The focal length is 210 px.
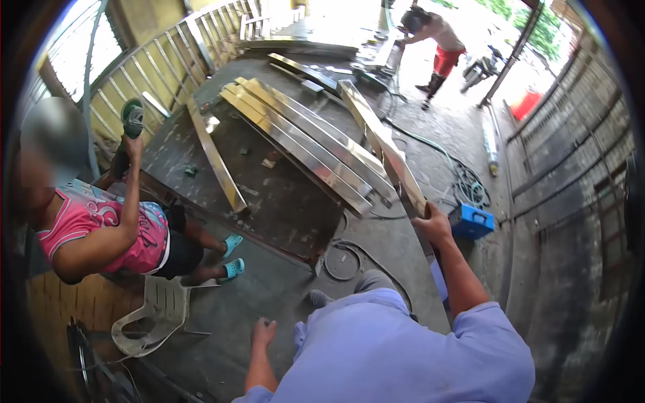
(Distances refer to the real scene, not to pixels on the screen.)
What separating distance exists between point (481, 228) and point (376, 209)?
0.90 meters

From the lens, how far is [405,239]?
1.42 metres

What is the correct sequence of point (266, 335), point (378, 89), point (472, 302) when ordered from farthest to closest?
point (378, 89), point (266, 335), point (472, 302)

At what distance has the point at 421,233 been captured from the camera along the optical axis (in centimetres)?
51.3

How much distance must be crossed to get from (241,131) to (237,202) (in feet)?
1.25

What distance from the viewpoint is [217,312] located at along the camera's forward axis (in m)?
1.20

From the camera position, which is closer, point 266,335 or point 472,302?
point 472,302

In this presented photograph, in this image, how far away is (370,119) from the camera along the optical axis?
63.0 cm

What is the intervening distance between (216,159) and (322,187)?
0.48 m

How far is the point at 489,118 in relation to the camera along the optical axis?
205.4cm

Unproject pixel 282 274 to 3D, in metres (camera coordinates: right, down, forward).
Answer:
(-0.305, 0.478, 1.340)

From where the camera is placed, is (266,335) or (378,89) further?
(378,89)

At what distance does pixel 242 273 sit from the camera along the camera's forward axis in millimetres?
1340

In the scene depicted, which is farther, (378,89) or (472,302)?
(378,89)

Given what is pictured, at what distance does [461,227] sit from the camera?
1337mm

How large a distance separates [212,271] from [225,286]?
6.63 inches

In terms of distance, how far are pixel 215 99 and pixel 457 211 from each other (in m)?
1.83

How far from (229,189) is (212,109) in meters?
0.64

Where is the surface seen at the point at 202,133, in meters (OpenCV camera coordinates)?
(-0.596, -0.341, 0.820)

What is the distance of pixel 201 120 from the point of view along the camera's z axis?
0.87 metres

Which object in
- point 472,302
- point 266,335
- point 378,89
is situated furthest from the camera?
point 378,89

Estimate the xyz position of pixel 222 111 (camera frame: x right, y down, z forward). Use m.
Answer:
(-0.580, -0.520, 0.961)

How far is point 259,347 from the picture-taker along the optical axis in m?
0.46
